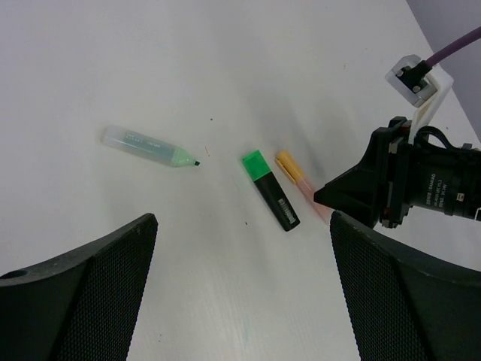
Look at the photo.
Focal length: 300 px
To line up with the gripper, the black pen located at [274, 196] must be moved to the left in this image.
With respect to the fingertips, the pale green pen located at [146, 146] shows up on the left side of the frame.
